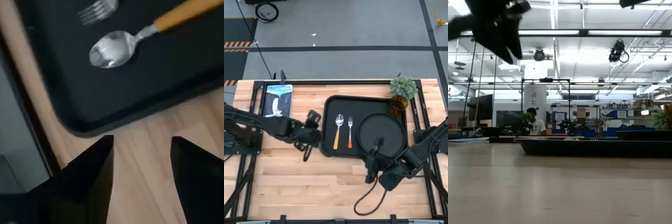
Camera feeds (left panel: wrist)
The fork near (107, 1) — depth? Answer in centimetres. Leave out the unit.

33.9

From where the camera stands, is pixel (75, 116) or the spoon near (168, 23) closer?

spoon near (168, 23)

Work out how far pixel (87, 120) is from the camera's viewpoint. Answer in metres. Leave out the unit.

0.406

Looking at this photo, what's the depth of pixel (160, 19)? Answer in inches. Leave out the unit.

11.2

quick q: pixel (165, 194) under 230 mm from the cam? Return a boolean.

false

